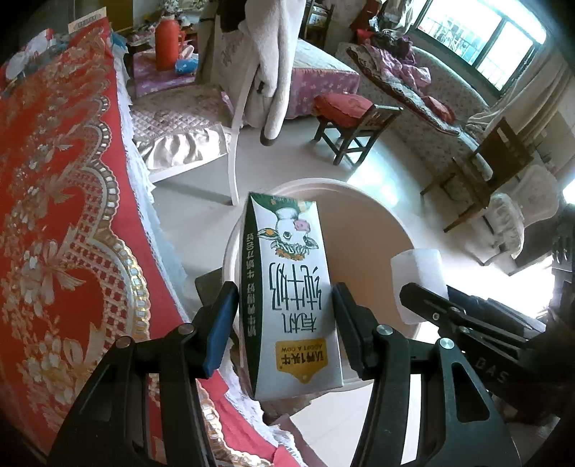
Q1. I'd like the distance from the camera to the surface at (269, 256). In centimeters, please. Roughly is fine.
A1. 11

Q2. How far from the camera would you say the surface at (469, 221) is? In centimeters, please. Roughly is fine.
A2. 153

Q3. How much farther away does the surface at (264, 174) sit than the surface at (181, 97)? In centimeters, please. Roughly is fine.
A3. 51

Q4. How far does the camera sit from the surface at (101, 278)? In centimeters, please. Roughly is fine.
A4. 13

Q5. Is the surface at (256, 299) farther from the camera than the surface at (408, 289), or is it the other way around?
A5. surface at (408, 289)

